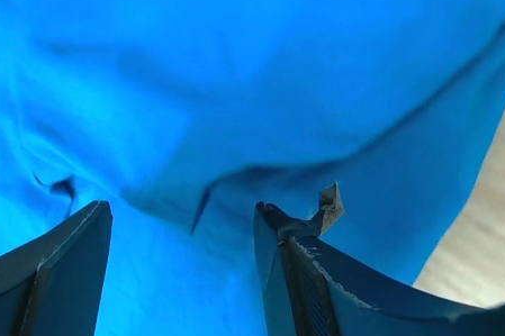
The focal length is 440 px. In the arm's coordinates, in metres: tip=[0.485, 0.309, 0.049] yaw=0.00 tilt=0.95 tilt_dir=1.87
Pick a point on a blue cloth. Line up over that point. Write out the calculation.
Blue cloth: at (252, 47)
Going straight down, the gripper lands at: (199, 211)
Offset right in the image ≈ 0.021 m
Offset up in the image ≈ 0.058 m
Image right, in the arm's axes = (cos(yaw), sin(yaw)) = (cos(0.00), sin(0.00)) = (1.000, 0.000)
Image up, in the arm's axes = (-sin(yaw), cos(yaw)) = (0.000, 1.000)
Move = offset right × image right + offset up × image up = 0.021 × (1.000, 0.000) + 0.058 × (0.000, 1.000) = (0.021, 0.058) m
New position = tip + move = (0.485, 0.309) + (0.021, 0.058) = (0.506, 0.367) m
Distance to move = √(0.021² + 0.058²) = 0.062 m
Lined up before moving (within 0.02 m)? 0.062 ≥ 0.02, so no
